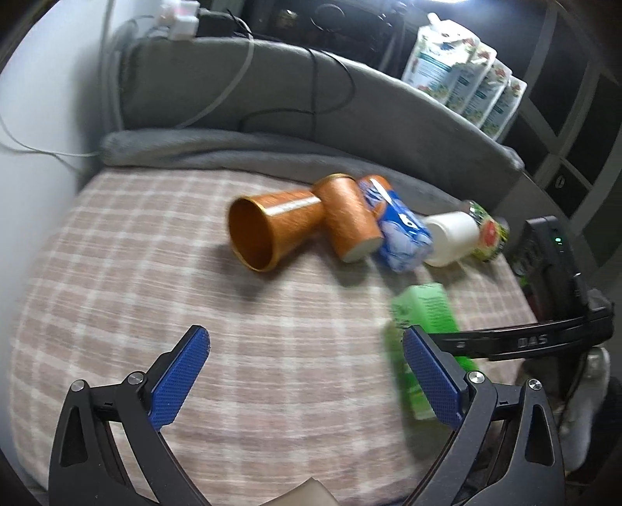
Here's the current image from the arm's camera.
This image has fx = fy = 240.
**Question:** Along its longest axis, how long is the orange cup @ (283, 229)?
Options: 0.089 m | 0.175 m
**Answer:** 0.089 m

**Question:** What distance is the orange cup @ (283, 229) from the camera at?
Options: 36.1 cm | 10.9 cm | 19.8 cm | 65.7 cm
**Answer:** 19.8 cm

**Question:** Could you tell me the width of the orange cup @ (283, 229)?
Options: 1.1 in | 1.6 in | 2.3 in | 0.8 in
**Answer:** 2.3 in

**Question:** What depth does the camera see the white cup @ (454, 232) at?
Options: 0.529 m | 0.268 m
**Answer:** 0.268 m

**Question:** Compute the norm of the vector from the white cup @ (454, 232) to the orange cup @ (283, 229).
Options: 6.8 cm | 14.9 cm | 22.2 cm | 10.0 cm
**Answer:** 22.2 cm

